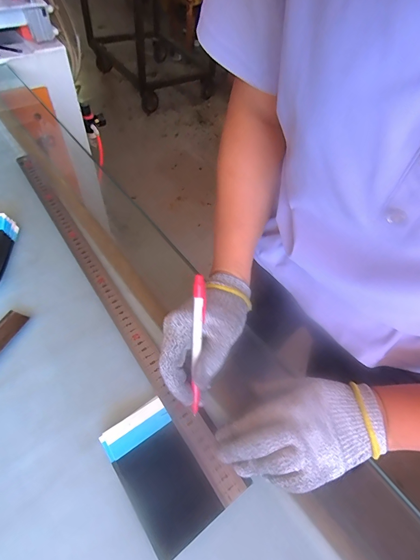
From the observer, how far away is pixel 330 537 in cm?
29.4

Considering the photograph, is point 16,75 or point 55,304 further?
point 16,75

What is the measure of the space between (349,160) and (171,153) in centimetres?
207.8

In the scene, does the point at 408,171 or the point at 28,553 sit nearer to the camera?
the point at 408,171

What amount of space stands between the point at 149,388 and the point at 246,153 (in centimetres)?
28.7

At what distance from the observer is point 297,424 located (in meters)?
0.291

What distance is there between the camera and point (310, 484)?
0.277 metres

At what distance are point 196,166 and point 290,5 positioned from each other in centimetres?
188.9

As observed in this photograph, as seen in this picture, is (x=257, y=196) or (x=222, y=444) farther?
(x=257, y=196)

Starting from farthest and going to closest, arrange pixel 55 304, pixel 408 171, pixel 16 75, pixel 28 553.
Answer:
pixel 16 75 > pixel 55 304 > pixel 28 553 > pixel 408 171

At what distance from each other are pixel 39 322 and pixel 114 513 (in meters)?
0.232

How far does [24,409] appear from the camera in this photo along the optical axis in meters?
0.334

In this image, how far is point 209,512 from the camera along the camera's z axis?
0.287 m

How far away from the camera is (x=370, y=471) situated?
31.6 cm

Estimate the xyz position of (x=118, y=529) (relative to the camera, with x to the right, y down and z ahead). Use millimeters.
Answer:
(-83, 227, 279)

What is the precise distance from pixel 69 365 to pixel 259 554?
27.4 centimetres

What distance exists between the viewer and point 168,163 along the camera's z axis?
2002mm

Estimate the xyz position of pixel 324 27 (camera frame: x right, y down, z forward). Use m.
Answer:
(0.066, -0.144, 0.175)

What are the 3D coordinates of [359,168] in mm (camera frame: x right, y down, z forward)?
(97, -72, 198)

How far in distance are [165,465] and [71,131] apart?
1.081 m

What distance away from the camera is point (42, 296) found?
1.344ft

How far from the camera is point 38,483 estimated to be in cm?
29.4

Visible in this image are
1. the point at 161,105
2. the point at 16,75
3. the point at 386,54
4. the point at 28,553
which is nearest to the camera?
the point at 386,54
